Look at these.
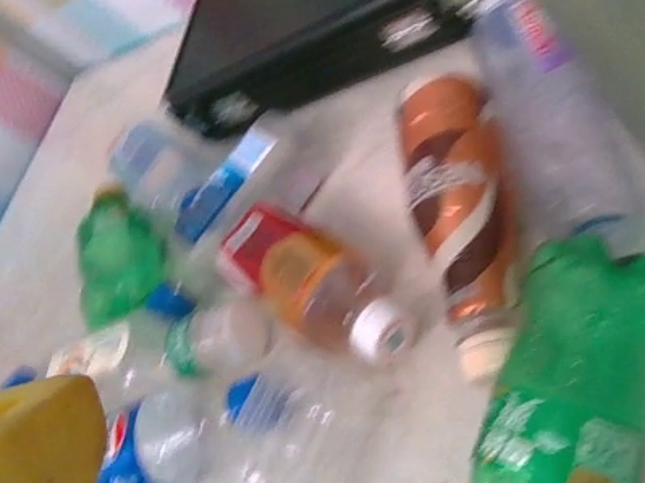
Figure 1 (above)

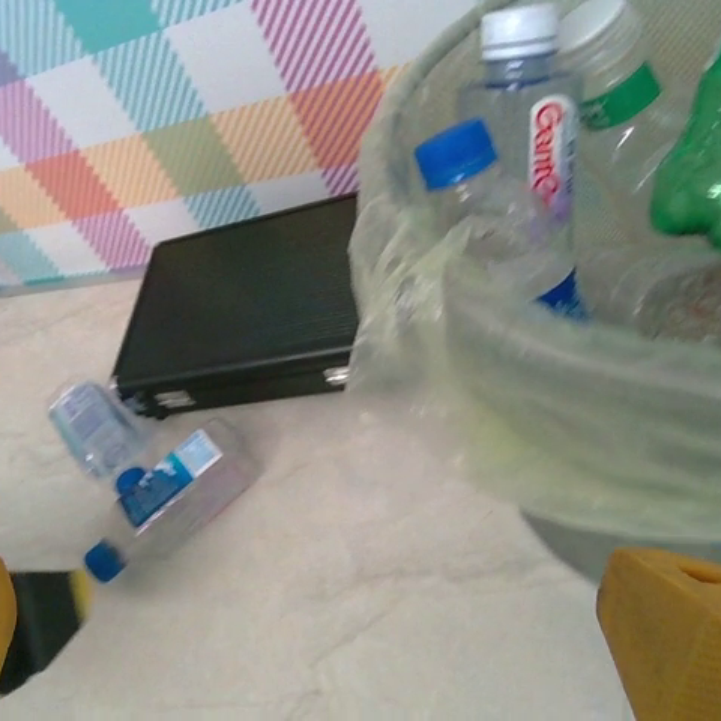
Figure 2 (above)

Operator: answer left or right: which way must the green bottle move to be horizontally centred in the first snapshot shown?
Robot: right
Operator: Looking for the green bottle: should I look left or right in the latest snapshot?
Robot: right
